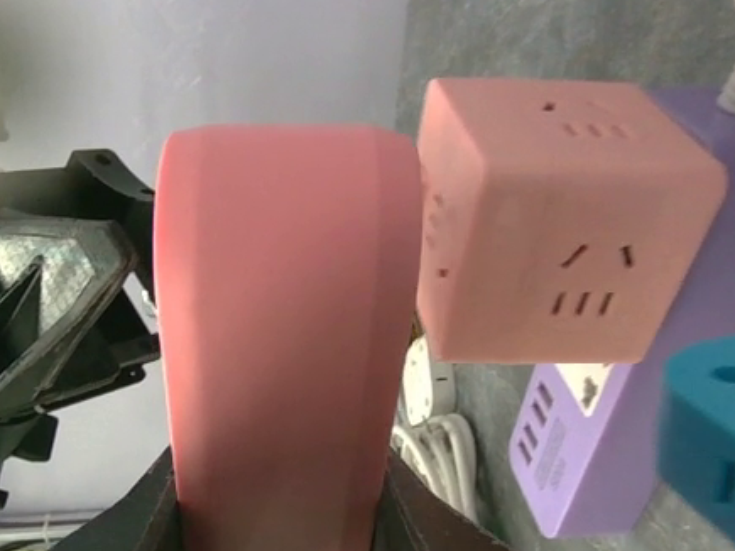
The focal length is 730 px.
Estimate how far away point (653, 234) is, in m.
0.174
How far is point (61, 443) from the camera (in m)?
0.800
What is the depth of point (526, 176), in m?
0.164
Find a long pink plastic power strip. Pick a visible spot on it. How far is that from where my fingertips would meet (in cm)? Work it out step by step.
Where the fingertips would meet: pixel (281, 450), depth ≈ 14.9 cm
Long pink plastic power strip: pixel (288, 201), depth ≈ 8.2 cm
Ahead = object depth − fingertip depth = 8.2 − 14.9 = -6.7 cm
Right of the fingertips ≈ 0.1 cm
Down from the fingertips ≈ -3.6 cm
Distance = √(ahead² + right² + down²) = √((-6.7)² + 0.1² + (-3.6)²) = 7.6 cm
